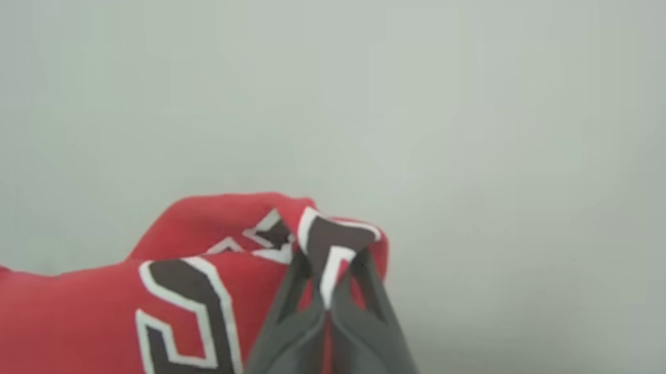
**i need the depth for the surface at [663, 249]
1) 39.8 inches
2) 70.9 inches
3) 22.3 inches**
3)

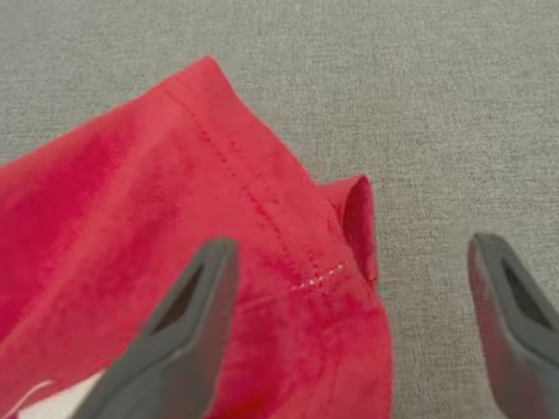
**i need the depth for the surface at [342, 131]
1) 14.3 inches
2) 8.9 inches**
2)

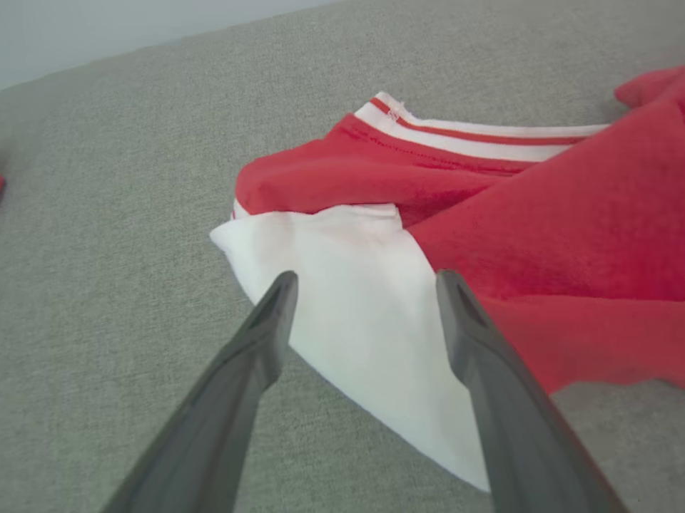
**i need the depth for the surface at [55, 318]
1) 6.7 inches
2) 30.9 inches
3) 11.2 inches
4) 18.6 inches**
1)

